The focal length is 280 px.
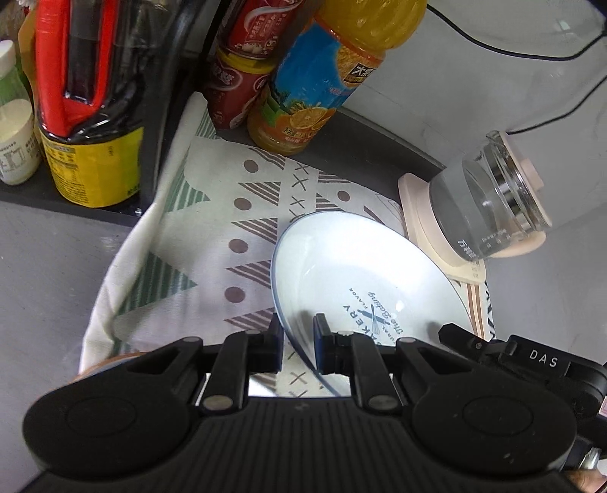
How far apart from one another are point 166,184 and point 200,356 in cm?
14.6

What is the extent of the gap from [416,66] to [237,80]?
22.3 centimetres

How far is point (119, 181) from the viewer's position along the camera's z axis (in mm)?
165

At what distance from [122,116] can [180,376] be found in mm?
142

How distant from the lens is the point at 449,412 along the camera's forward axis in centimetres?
5.1

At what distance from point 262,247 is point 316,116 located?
0.468 ft

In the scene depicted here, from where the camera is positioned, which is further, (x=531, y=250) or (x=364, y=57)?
(x=531, y=250)

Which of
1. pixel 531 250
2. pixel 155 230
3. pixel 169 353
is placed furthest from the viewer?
pixel 531 250

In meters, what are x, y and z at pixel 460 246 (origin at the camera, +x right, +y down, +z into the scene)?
(0.217, -0.007, 0.339)

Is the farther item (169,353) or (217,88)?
(217,88)

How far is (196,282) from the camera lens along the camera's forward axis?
8.75 inches

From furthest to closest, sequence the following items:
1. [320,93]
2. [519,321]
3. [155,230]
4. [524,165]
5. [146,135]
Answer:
[519,321] > [524,165] > [320,93] > [155,230] > [146,135]

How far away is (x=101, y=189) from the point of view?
161 mm

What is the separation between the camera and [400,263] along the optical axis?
22.0 cm

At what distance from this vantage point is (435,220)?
353mm

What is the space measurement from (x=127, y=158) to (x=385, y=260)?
7.99 inches

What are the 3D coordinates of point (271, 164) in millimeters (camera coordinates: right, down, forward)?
(-32, -97, 301)

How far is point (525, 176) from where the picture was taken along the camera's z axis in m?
0.242

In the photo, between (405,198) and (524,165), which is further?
(405,198)

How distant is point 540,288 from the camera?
0.746 meters

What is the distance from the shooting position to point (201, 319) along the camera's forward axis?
214 mm

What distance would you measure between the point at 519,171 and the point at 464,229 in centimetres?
10.9

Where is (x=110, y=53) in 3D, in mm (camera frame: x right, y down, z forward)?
(-98, -102, 93)
